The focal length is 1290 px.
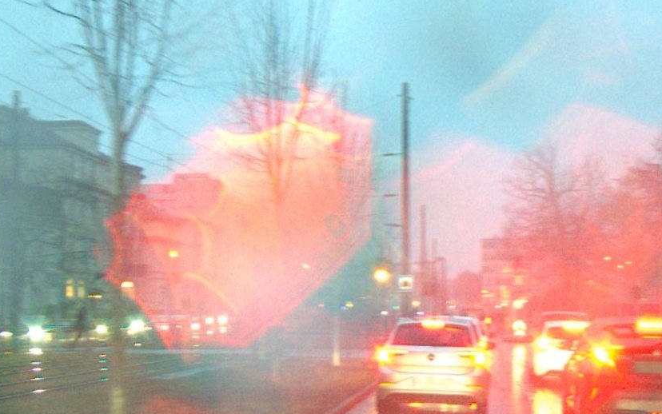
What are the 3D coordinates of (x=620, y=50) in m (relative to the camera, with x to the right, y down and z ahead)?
(5.41, -2.79, 24.43)

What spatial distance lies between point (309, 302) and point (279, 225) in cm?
2593

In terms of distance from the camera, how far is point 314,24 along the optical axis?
74.8 ft

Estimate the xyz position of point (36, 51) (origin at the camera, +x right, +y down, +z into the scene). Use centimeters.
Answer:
(-289, -145, 1282)

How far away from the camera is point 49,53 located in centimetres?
1284

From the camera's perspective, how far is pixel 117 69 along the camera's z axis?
42.2ft

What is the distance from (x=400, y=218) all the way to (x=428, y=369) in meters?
30.9

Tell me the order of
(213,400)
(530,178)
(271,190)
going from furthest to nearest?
(530,178) → (271,190) → (213,400)

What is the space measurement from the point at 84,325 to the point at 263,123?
98.4 feet

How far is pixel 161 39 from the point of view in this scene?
1288cm

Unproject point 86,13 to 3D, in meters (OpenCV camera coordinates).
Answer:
(-2.42, -1.82, 12.99)

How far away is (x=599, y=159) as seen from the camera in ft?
51.2

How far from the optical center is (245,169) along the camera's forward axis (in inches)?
897

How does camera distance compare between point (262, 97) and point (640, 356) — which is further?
point (262, 97)

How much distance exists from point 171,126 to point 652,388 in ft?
21.4

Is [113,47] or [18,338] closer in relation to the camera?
[113,47]

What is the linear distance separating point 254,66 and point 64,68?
395 inches

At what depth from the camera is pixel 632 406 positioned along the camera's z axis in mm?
15308

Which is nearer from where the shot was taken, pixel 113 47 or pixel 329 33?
pixel 113 47

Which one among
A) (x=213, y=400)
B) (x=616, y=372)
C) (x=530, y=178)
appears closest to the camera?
(x=616, y=372)

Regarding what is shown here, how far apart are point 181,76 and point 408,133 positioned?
36.7 m

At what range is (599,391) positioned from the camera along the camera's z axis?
601 inches

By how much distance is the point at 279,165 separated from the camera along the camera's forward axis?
23.0 metres
